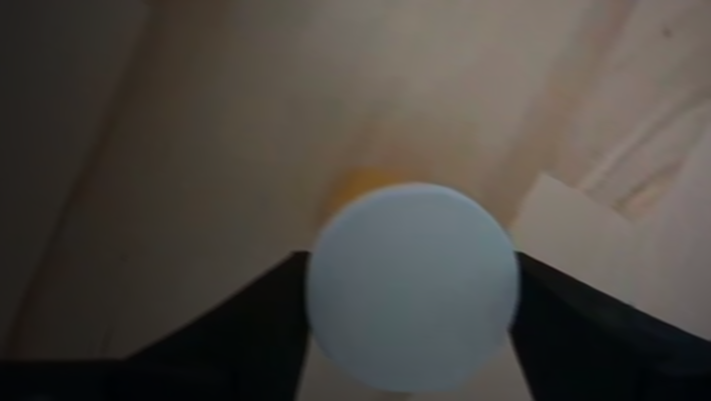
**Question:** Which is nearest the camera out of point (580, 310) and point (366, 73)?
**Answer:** point (580, 310)

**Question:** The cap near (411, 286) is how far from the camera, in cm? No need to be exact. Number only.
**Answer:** 9

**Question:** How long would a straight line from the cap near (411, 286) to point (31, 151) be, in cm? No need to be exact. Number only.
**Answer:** 14

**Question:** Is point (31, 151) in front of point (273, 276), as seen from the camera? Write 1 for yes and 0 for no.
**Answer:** 0

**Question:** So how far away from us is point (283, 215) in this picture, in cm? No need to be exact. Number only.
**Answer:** 16

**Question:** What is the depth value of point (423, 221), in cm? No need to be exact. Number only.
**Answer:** 9

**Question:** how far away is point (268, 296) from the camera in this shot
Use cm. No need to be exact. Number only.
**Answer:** 8

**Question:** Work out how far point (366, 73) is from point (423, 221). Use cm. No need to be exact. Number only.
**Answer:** 8

